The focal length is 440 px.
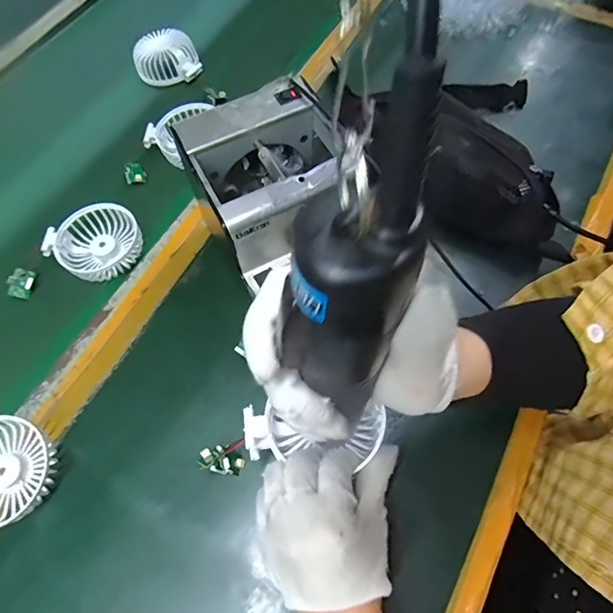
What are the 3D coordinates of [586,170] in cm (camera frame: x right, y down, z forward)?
(33.1, -16.1, 51.7)

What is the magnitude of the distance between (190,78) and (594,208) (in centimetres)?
53.7

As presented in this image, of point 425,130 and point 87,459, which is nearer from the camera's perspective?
point 87,459

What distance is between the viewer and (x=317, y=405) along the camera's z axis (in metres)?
0.190

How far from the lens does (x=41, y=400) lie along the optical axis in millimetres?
419

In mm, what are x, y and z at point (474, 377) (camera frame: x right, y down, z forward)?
(94, 40, 246)

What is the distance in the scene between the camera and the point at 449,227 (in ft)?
1.514

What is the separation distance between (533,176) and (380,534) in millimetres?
345

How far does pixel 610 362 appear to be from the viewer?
0.281m

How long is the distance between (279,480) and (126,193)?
1.315 ft

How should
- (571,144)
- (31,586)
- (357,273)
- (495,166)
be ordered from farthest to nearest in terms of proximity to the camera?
(571,144) > (495,166) > (31,586) > (357,273)

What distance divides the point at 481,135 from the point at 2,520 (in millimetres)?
549

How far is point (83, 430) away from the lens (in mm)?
404

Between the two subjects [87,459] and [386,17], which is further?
[386,17]

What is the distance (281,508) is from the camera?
0.281 meters

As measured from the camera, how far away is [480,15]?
0.587 m

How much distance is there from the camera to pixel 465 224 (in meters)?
0.455

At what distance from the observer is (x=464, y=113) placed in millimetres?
457

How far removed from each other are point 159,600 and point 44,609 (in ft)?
0.297

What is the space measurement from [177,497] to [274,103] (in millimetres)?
347

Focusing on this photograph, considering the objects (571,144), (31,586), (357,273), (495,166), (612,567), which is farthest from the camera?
(571,144)

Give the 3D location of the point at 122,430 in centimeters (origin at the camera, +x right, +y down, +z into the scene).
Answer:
(-17.0, 11.4, 40.3)

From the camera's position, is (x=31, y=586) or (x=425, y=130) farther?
(x=425, y=130)
